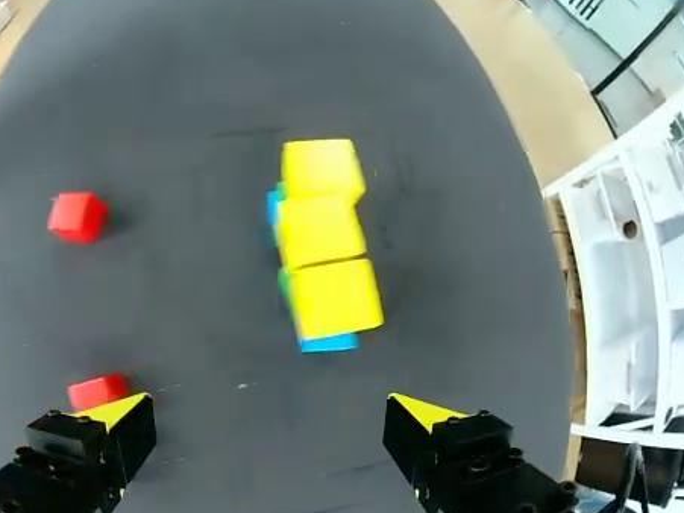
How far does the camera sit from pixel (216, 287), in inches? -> 7.9 inches.
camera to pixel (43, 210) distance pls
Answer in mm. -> 183 millimeters.
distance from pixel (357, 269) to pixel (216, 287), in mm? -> 113 millimeters.
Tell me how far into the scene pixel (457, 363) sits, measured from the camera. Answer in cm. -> 22.6 centimeters.
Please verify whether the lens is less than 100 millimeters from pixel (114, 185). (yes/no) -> No.
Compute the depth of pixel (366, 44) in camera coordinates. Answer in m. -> 0.304 meters.
